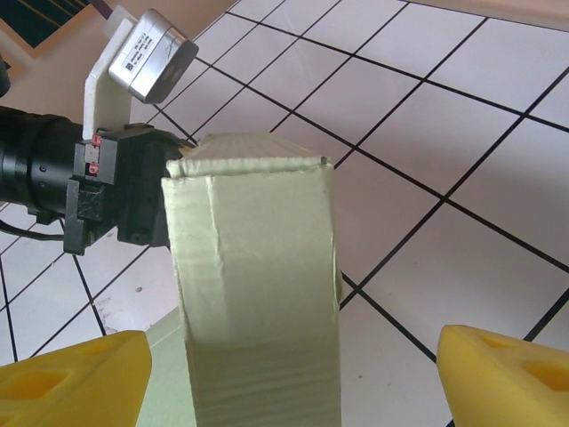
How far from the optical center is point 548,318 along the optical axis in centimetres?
21.4

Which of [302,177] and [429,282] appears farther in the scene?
[429,282]

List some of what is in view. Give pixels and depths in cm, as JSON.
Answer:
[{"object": "raised panel", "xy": [253, 267], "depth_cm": 8.4}]

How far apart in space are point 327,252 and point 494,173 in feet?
0.809

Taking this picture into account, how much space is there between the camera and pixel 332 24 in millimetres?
456

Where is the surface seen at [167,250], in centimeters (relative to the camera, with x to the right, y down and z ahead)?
(-12.1, 3.5, 36.5)

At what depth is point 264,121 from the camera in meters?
0.411

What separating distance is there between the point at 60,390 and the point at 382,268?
238mm

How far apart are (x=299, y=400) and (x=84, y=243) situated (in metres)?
0.146

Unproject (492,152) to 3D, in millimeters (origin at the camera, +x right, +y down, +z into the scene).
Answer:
(169, -52, 282)

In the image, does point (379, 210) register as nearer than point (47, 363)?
No

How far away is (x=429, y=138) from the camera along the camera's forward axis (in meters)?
0.313

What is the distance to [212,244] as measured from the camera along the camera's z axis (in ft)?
0.269

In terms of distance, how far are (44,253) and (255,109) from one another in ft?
1.067

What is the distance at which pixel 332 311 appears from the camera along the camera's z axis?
0.091 metres

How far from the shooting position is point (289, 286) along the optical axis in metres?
0.087

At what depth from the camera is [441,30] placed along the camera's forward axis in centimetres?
37.4

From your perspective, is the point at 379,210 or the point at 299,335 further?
the point at 379,210
